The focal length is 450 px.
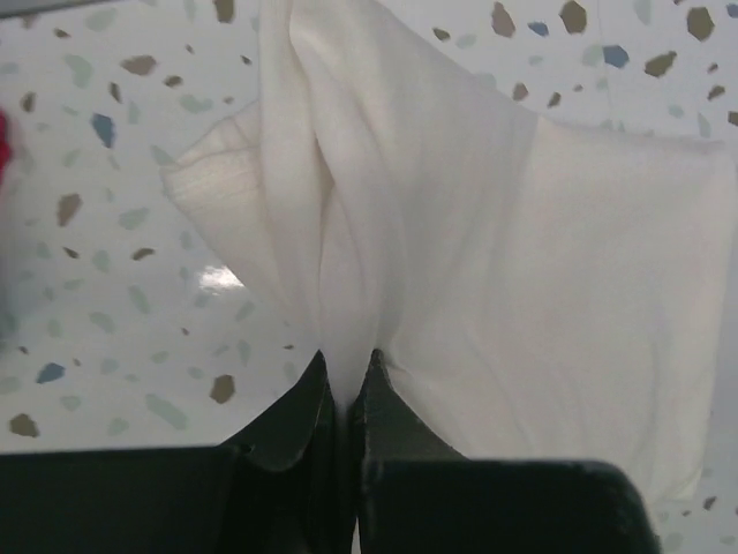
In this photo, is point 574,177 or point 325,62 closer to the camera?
point 325,62

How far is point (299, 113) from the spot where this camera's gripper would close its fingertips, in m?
0.112

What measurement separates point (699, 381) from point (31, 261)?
405mm

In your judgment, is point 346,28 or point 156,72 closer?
point 346,28

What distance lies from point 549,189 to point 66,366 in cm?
31.0

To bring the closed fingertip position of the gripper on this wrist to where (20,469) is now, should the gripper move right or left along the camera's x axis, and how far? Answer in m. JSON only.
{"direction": "left", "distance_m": 0.017}

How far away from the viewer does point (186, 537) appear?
29 mm

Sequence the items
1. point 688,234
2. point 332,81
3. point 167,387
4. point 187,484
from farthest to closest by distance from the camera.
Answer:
1. point 167,387
2. point 688,234
3. point 332,81
4. point 187,484

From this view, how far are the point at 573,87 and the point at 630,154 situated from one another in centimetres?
5.0

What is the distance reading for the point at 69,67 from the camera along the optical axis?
0.267 meters

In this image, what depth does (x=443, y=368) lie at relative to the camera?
0.823 feet

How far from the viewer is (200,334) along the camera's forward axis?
0.898ft

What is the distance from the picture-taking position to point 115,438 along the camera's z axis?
279 mm

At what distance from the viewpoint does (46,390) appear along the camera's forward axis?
27.9 cm

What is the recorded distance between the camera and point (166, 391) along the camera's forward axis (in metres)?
0.276

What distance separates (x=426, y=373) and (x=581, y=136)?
0.524ft

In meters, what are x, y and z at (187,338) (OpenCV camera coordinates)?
(-0.116, 0.035, 0.274)

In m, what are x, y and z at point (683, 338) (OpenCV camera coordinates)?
(0.175, 0.033, 0.253)

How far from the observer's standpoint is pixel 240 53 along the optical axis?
10.36 inches

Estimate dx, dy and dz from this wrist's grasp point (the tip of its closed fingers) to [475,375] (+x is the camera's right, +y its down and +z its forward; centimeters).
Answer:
(6.5, 2.9, 10.7)

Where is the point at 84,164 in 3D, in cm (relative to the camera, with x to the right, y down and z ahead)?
(-17.7, -7.1, 27.0)

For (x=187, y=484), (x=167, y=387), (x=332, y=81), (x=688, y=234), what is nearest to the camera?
(x=187, y=484)

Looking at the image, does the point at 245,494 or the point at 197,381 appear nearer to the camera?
the point at 245,494

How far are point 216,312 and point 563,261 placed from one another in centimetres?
20.6

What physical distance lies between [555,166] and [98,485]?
0.262 metres

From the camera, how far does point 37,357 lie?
27.8 centimetres

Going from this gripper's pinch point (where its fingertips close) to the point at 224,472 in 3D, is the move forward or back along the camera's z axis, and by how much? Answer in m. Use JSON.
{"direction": "back", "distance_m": 0.114}
